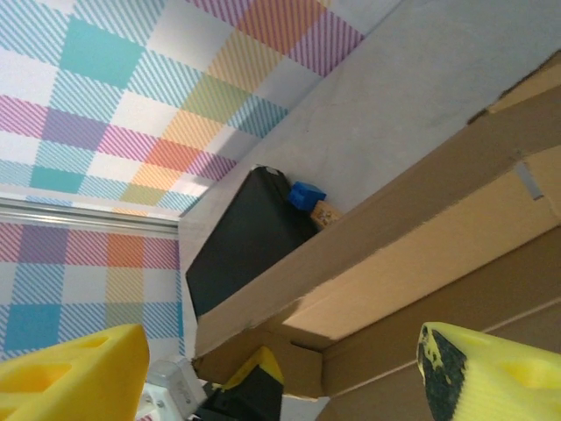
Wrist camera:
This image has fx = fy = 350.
Query: I'm trying to figure out the layout here. Is the box at (454, 245) on the left or the right of the small blue block at (304, 195) in the photo?
Result: Right.
Query: depth relative to the camera, the small blue block at (304, 195) vs the box at (454, 245): farther or closer?
Result: Farther.
Query: Is the small blue block at (304, 195) too big across to fit between gripper fingers set to 0.02 m?
Result: Yep.
